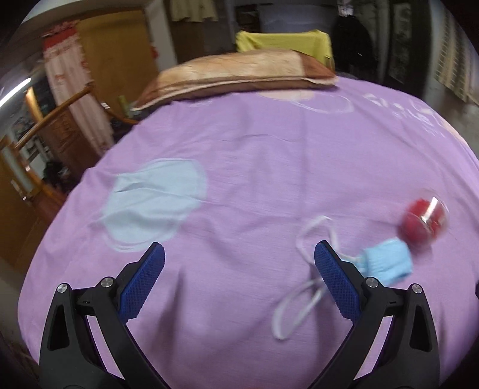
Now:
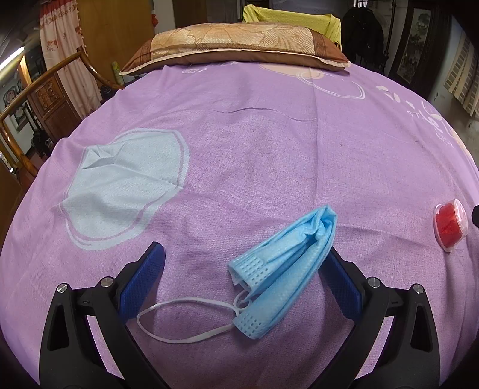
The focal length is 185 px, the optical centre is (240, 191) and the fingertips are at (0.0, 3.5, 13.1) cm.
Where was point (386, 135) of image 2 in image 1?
[371, 140]
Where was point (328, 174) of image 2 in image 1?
[314, 179]
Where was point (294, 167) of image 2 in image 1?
[286, 178]
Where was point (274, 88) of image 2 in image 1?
[269, 115]
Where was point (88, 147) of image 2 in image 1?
[118, 175]
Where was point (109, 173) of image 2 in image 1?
[141, 194]
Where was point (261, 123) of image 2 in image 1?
[259, 147]
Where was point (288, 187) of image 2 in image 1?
[283, 193]
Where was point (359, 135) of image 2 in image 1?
[344, 144]
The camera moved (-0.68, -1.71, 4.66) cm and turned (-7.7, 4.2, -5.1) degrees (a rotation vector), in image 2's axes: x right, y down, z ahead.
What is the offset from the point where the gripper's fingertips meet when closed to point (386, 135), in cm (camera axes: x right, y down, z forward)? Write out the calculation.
Same point in image 1: (371, 140)
Lens distortion: too large to triangulate
Depth by eye ≈ 19.0 cm
Right of the camera ≈ 20.7 cm
Down from the camera ≈ -8.0 cm
Offset = (right, down, depth) - fingertips = (20.7, -8.0, 19.0) - (0.0, 3.5, 13.1) = (20.7, -11.5, 5.9) cm
Between the fingers? no
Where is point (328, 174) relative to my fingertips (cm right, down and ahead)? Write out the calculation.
Same point in image 1: (314, 179)
Lens distortion: too large to triangulate
Depth by eye ≈ 14.8 cm
Right of the camera ≈ 7.7 cm
Down from the camera ≈ -1.6 cm
Offset = (right, down, depth) - fingertips = (7.7, -1.6, 14.8) - (0.0, 3.5, 13.1) = (7.7, -5.1, 1.7) cm
Between the fingers? no
